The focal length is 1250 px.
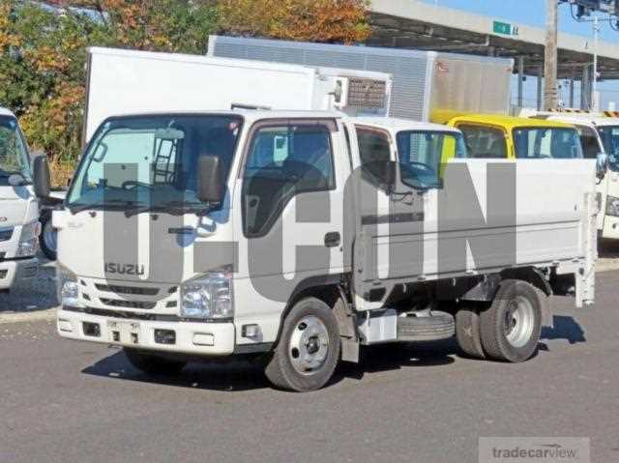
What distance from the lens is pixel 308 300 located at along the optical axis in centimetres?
993

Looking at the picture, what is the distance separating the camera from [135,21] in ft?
84.1

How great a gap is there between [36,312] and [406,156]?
5933mm

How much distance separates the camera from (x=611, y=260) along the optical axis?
22.6 metres

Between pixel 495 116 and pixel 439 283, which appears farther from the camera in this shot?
pixel 495 116

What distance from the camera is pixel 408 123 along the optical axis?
36.7ft

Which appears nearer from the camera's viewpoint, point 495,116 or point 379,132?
point 379,132

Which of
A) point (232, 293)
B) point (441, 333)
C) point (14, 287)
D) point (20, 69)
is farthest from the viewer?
point (20, 69)

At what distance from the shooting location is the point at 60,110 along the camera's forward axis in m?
25.3

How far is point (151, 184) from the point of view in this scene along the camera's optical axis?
9.69 meters

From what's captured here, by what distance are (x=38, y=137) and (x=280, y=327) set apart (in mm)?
16909

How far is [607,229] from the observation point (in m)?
21.8

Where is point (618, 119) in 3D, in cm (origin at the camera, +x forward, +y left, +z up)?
(2262, -559, 203)

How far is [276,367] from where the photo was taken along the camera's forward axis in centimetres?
978

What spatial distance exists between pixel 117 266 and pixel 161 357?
49.7 inches

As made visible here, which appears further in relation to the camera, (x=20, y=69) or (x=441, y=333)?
(x=20, y=69)

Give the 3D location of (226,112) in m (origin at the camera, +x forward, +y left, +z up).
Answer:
(9.75, 0.64, 0.93)

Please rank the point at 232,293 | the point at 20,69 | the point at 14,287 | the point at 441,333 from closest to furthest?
1. the point at 232,293
2. the point at 441,333
3. the point at 14,287
4. the point at 20,69

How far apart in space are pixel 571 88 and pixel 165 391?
56181 mm

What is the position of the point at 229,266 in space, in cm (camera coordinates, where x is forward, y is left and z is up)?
(924, 59, -26)

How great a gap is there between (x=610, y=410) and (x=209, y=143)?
3694 millimetres

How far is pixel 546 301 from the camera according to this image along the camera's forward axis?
39.8ft

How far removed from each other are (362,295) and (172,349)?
1.69m
